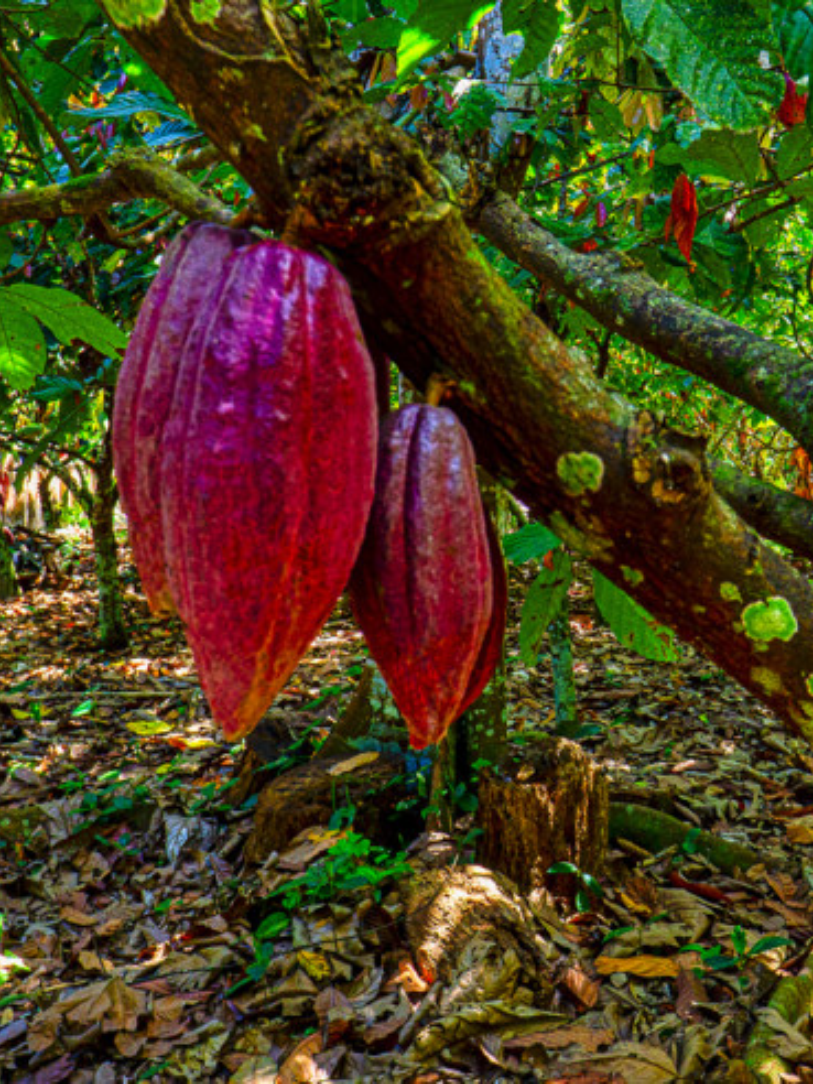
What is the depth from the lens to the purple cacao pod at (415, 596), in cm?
56.0
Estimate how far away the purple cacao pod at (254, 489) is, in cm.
50.6
